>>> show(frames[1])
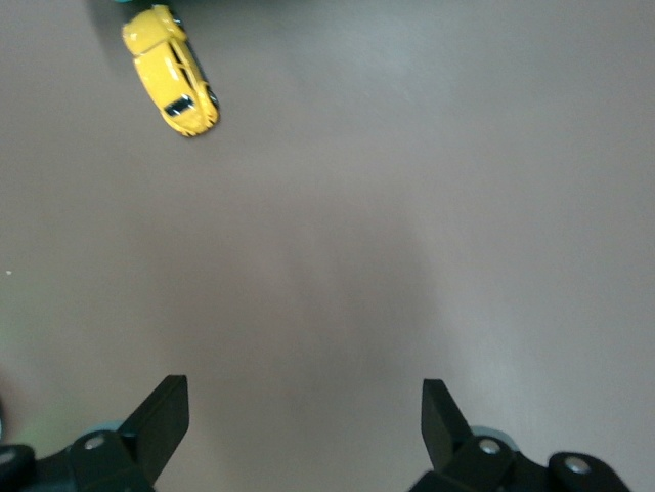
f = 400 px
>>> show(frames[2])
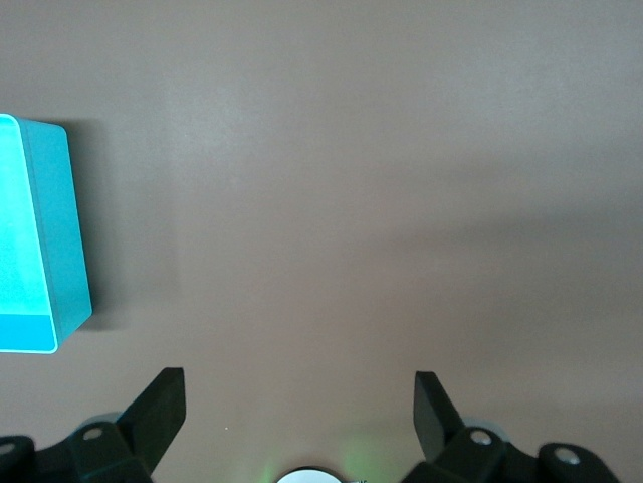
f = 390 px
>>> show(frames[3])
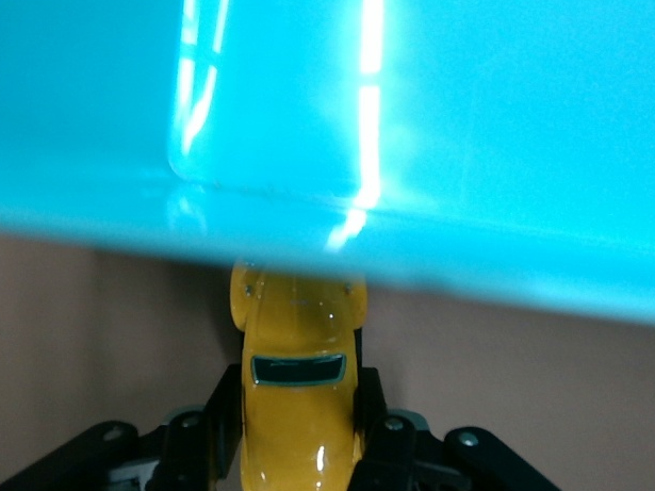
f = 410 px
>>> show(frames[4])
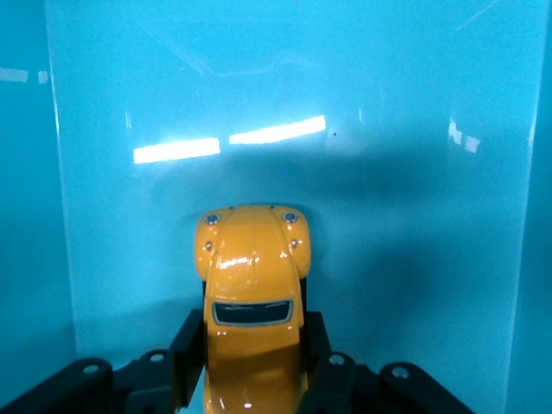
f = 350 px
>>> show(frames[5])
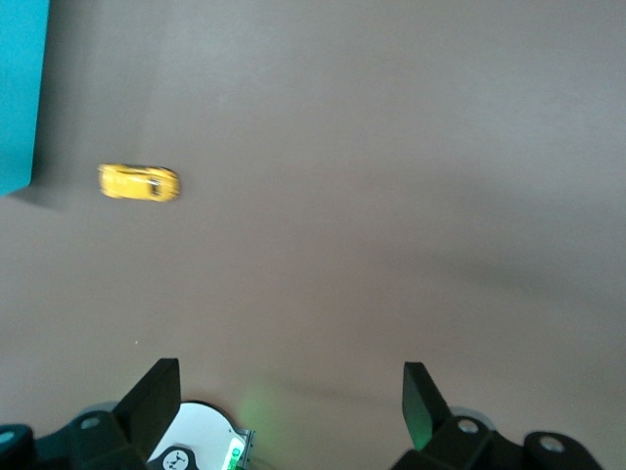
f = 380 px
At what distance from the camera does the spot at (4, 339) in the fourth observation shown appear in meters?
Approximately 0.144 metres
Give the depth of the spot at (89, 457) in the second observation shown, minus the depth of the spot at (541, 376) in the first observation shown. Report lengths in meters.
-0.283 metres
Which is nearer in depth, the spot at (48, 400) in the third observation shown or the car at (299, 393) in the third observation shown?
The car at (299, 393) in the third observation shown
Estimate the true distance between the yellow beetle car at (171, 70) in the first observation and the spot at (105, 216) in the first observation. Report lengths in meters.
Approximately 0.161 metres
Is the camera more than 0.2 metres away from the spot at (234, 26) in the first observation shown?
Yes
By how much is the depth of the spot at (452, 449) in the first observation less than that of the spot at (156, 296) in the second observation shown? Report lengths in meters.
0.512 metres
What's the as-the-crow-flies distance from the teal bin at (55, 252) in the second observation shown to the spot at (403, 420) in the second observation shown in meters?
Approximately 0.607 metres
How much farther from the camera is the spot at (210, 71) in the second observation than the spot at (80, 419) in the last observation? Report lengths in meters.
0.436 metres
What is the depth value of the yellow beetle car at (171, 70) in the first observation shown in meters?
Approximately 0.329 metres
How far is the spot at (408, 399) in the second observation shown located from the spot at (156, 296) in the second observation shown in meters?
Approximately 0.454 metres
